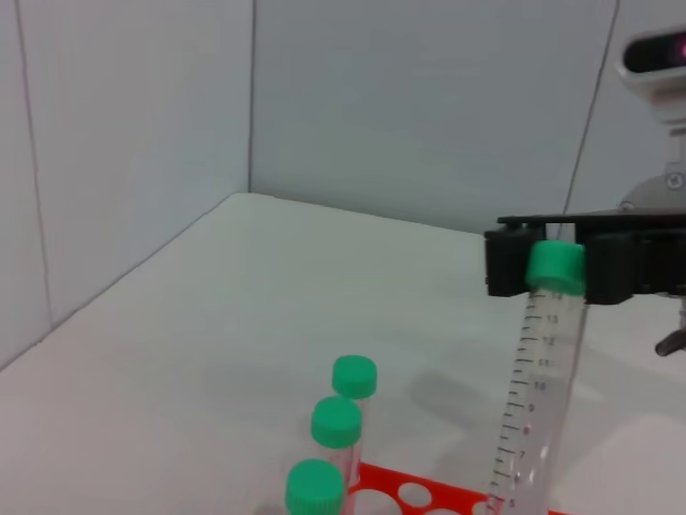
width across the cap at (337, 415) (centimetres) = 2.0
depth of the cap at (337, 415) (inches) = 10.4
